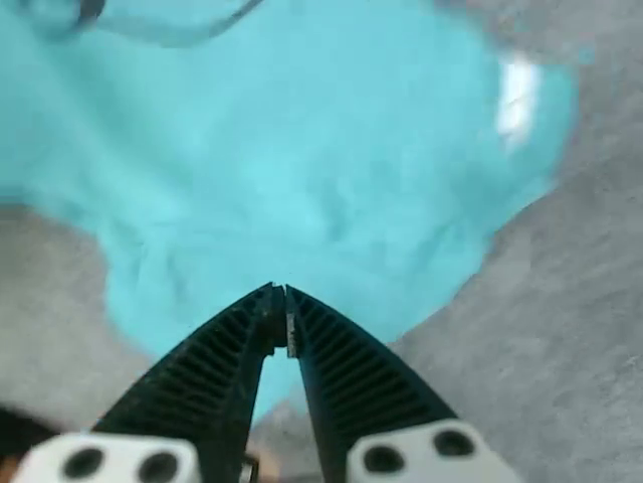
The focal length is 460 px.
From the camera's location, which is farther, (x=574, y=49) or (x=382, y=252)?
(x=382, y=252)

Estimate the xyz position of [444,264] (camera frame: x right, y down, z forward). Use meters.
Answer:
(0.060, 0.013, 0.214)

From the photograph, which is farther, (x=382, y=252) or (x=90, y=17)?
(x=382, y=252)

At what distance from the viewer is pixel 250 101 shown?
0.187 m

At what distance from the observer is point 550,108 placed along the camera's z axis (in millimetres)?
185

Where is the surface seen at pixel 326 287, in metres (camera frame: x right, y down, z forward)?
(0.005, 0.025, 0.222)

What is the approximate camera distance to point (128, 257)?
219mm

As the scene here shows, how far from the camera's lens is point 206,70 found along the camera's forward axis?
184 mm

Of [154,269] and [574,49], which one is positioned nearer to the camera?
[574,49]

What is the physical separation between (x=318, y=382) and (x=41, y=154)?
0.171 meters

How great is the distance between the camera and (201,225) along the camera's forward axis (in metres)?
0.210

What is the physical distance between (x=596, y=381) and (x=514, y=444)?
0.057 m

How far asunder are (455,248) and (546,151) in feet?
0.181

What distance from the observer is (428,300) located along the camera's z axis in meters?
0.222

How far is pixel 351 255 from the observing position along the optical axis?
0.214m

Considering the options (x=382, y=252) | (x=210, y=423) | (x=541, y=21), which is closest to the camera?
(x=210, y=423)

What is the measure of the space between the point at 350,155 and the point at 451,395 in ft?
0.471

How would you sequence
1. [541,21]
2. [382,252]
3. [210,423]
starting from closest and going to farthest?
[210,423] < [541,21] < [382,252]

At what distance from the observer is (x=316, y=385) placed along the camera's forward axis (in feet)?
0.314

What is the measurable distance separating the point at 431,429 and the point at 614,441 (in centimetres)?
24.8

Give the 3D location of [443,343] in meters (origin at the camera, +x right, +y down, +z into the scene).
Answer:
(0.065, 0.055, 0.232)

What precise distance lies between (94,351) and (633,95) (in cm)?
28.0

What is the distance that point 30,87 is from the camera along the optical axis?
0.616ft
